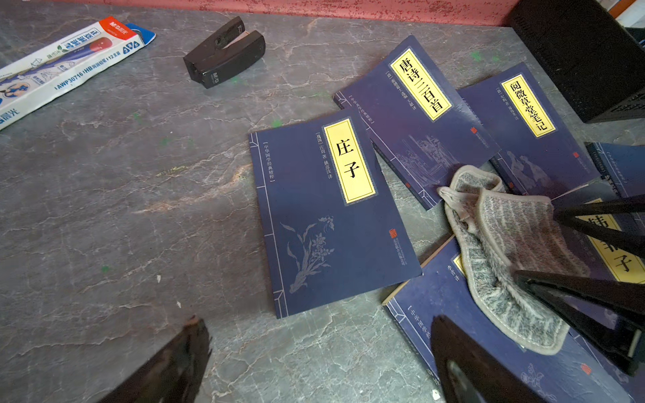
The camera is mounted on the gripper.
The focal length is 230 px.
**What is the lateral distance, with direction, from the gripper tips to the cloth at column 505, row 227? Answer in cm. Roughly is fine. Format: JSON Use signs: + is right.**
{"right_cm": 20}

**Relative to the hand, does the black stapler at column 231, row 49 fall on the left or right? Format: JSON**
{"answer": "left"}

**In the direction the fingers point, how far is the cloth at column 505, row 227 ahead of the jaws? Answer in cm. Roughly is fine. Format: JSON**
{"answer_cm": 14}

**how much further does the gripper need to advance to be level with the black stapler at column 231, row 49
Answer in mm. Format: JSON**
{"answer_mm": 271}

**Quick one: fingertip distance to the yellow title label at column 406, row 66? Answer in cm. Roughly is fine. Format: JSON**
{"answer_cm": 33}

